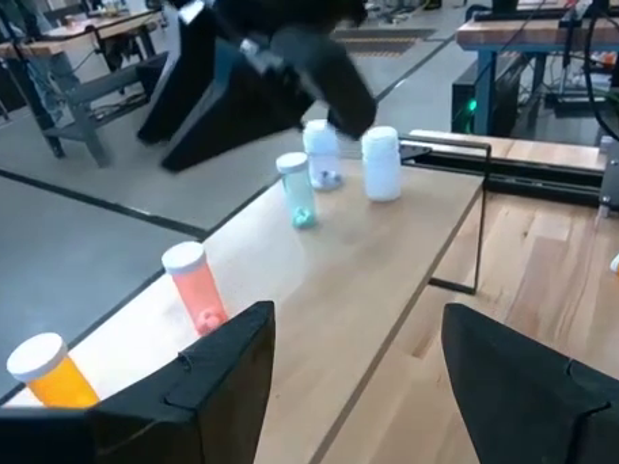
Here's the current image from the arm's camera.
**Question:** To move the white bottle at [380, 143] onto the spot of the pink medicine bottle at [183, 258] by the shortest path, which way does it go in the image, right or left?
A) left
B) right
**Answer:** A

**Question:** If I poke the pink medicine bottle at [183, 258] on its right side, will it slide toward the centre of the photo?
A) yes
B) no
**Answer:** B

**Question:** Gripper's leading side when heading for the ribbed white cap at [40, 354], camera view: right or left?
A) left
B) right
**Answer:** A

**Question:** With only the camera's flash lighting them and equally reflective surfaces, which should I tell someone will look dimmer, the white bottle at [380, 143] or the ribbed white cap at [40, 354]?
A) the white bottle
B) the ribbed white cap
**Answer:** A

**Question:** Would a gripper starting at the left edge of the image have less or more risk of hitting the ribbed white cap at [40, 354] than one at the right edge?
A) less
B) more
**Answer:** B

